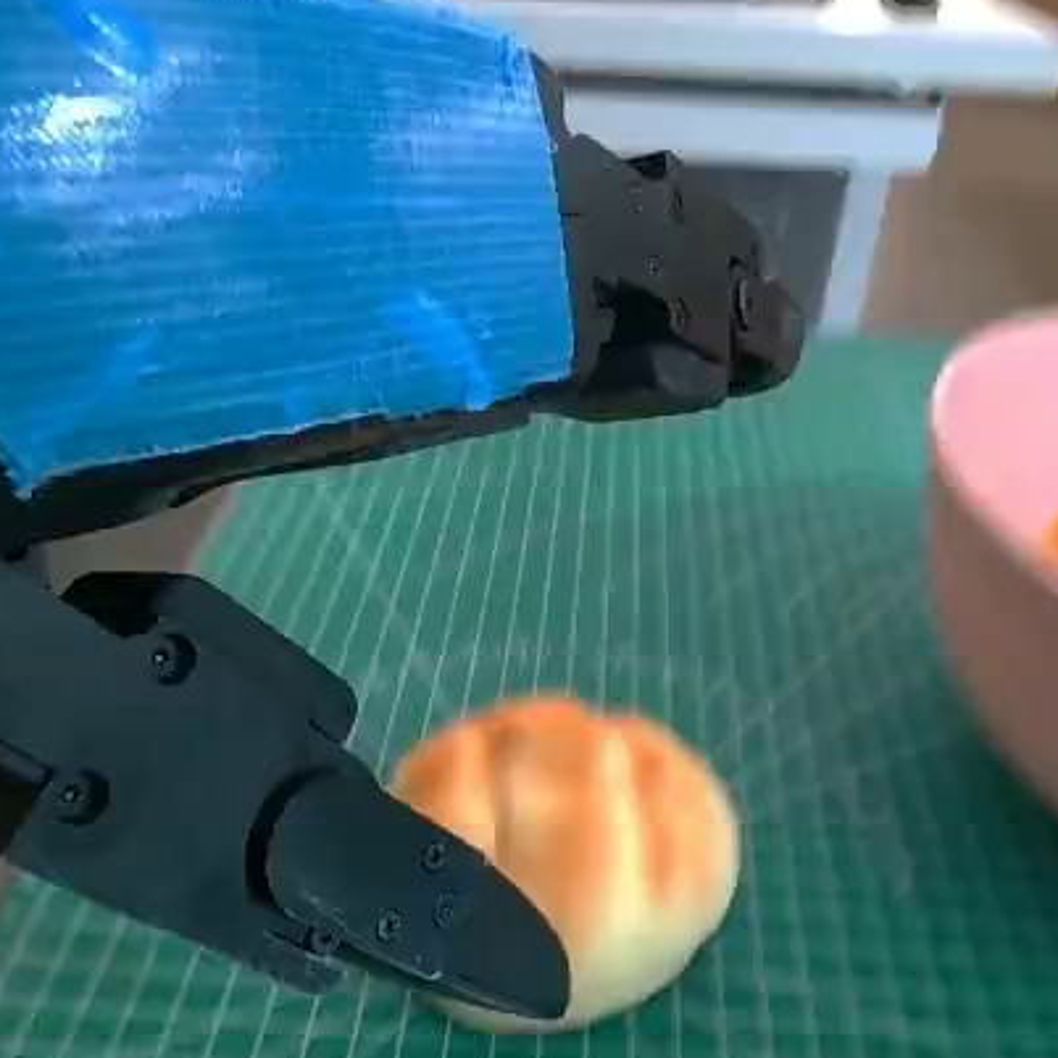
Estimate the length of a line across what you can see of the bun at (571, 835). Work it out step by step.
Actual size ~ 7.0 cm
Edge pixels: (543, 695), (608, 1014)
Size in the image = sqrt((608 - 543)**2 + (1014 - 695)**2) = 326 px
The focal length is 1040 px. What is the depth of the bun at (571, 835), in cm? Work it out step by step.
Distance = focal length * actual size / size in the image = 1040 * 7.0 / 326 = 22.3 cm
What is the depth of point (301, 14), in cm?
6.4
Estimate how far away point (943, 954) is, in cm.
23.6
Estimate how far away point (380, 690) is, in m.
0.29
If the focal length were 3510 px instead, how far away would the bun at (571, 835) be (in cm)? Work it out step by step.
Distance = focal length * actual size / size in the image = 3510 * 7.0 / 326 = 75.4 cm
